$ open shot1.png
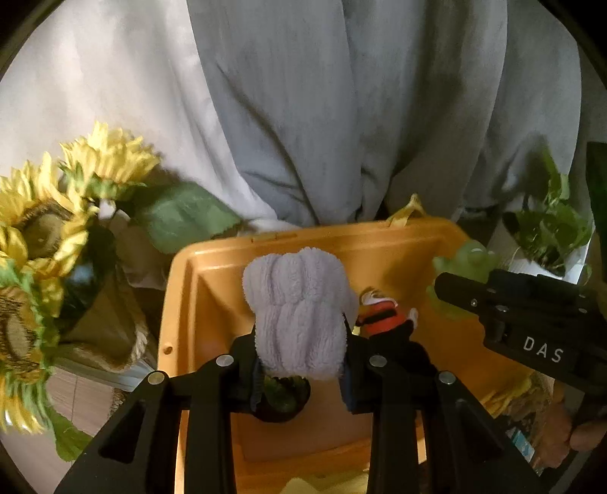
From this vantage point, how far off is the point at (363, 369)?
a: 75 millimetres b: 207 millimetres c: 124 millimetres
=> a: 75 millimetres
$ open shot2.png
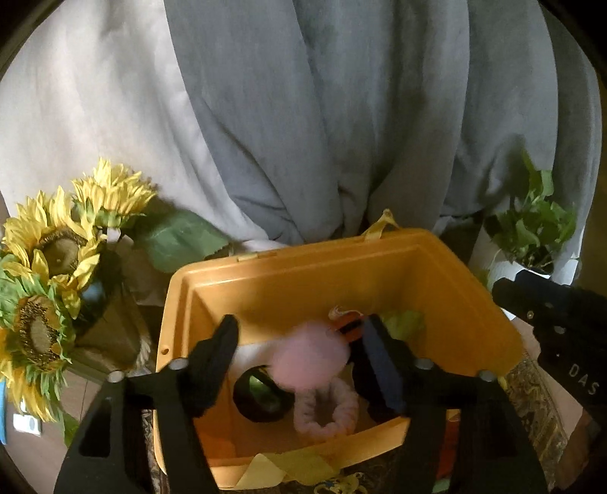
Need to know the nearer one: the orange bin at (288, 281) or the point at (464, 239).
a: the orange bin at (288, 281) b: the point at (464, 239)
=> a: the orange bin at (288, 281)
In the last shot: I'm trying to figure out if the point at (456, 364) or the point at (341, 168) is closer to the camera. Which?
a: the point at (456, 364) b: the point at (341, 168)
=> a: the point at (456, 364)
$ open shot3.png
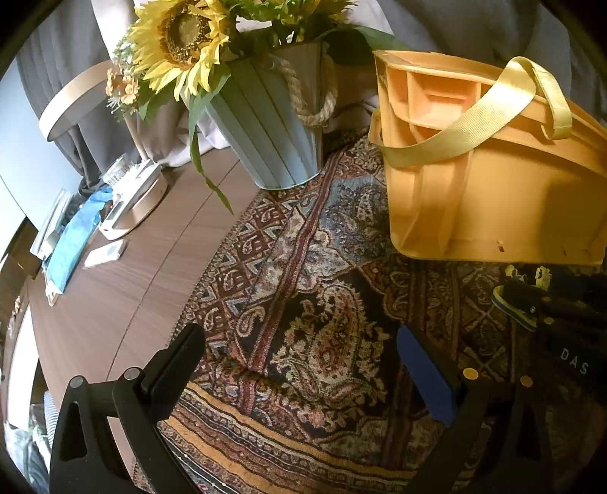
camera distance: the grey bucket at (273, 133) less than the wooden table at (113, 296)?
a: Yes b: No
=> a: Yes
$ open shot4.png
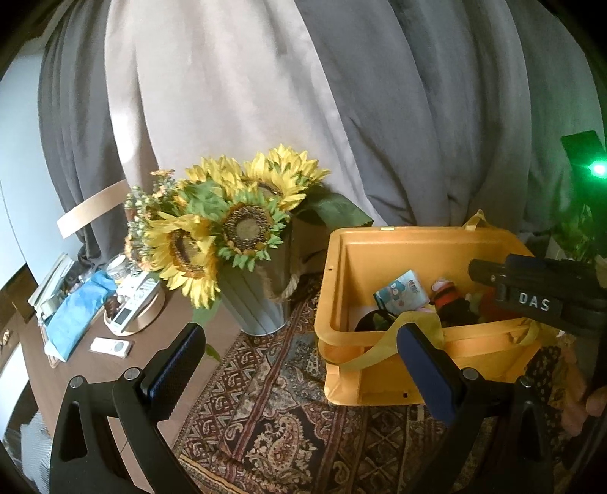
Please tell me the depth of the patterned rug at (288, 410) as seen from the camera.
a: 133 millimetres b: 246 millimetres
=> b: 246 millimetres
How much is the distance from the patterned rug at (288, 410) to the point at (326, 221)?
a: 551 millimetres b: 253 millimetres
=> b: 253 millimetres
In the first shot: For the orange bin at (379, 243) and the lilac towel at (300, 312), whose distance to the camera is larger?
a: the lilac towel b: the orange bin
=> b: the orange bin
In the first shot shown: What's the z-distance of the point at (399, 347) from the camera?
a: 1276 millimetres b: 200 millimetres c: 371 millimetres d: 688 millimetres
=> b: 200 millimetres
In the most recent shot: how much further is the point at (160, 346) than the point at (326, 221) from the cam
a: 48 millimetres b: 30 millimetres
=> a: 48 millimetres
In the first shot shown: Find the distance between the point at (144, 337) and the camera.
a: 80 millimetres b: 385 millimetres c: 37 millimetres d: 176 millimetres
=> d: 176 millimetres
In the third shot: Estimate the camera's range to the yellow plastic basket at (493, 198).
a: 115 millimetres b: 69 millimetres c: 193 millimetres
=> a: 115 millimetres
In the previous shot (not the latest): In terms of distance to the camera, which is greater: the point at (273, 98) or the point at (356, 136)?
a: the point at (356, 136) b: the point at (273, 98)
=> a: the point at (356, 136)
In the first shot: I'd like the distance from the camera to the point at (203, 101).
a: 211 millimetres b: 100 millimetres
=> a: 211 millimetres
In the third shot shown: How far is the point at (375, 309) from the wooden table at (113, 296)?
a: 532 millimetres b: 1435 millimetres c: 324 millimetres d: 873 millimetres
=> c: 324 millimetres
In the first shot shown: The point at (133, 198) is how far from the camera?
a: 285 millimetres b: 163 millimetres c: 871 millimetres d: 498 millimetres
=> b: 163 millimetres
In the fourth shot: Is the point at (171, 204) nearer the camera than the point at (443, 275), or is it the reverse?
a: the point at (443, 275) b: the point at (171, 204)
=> b: the point at (171, 204)
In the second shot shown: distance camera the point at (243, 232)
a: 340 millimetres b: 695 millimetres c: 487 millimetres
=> a: 340 millimetres
